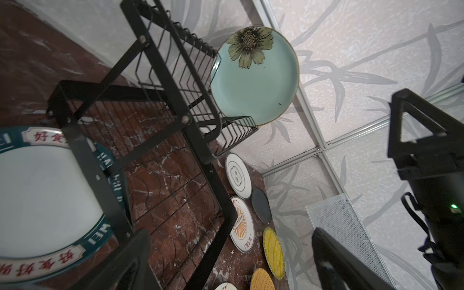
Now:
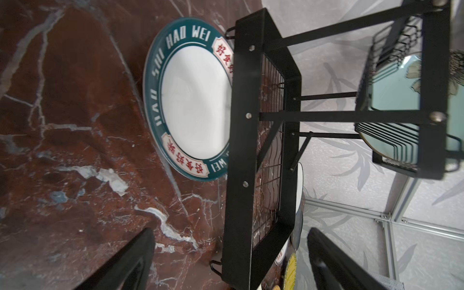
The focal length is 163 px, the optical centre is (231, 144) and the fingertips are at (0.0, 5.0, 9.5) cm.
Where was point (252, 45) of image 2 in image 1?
[67, 117]
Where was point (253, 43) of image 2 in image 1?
[66, 115]
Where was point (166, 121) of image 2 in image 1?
out of view
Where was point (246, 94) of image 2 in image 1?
[87, 159]
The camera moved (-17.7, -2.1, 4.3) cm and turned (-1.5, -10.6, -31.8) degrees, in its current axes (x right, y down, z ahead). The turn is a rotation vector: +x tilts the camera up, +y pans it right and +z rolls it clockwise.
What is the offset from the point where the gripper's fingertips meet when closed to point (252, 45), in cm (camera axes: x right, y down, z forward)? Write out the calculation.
Same point in image 1: (67, 117)
Lens distortion: small
Without the rotation = (67, 117) rotated by (1.5, 10.6, 31.8) degrees = (149, 52)
Shift in x = 149 - 252 = -103 px
Pixels from centre = 149 - 231 = -82 px
Depth = (focal length * move right - pixels from centre * move ahead) / shift = (163 * (-17.7) - (-82) * 4.3) / (-103) = (-2885.1 - (-352.6)) / (-103) = -2532.5 / (-103) = 24.6 cm
Right of the camera ~ 3.2 cm
Down from the camera ~ -14.0 cm
Offset = (right, down, depth) - fingertips = (3.2, -14.0, 24.6) - (0.0, 5.0, 9.5) = (3.2, -19.0, 15.1) cm
If I closed now, would that point be between the fingertips? no
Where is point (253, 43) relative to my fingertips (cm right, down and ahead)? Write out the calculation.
Same point in image 1: (66, 115)
Lens distortion: small
Without the rotation = (66, 115) rotated by (1.5, 10.6, 31.8) degrees = (150, 50)
Shift in x = 150 - 253 = -103 px
Pixels from centre = 150 - 231 = -81 px
Depth = (focal length * move right - pixels from centre * move ahead) / shift = (163 * (-17.7) - (-81) * 4.3) / (-103) = (-2885.1 - (-348.3)) / (-103) = -2536.8 / (-103) = 24.6 cm
Right of the camera ~ 3.4 cm
Down from the camera ~ -14.3 cm
Offset = (right, down, depth) - fingertips = (3.4, -14.3, 24.6) - (0.0, 5.0, 9.5) = (3.4, -19.3, 15.1) cm
If I closed now, would that point be between the fingertips? no
